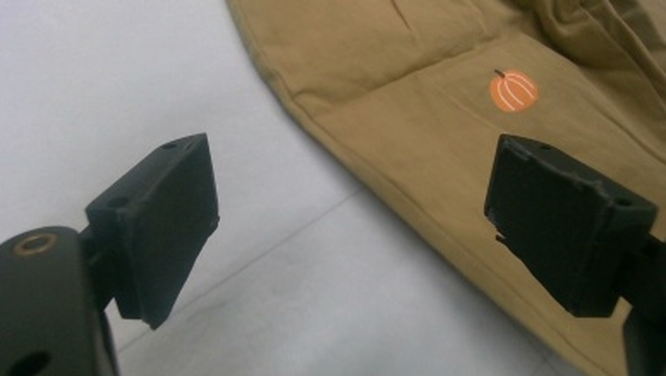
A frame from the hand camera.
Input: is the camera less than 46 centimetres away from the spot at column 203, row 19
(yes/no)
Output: yes
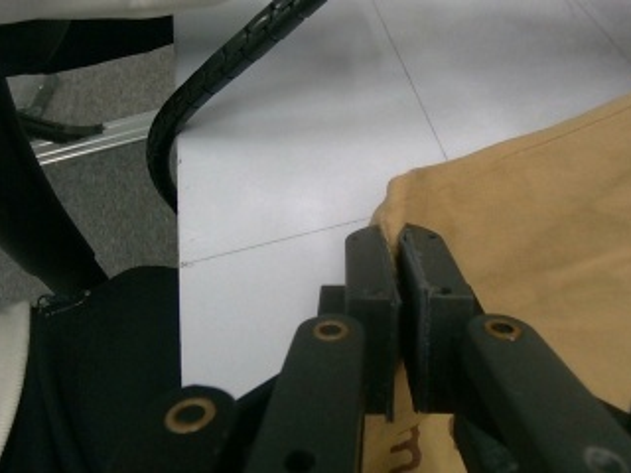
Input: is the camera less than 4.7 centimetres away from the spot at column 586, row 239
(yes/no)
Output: no
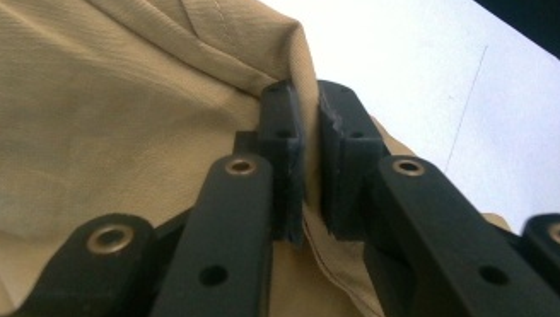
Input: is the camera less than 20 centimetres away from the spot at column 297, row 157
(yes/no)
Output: yes
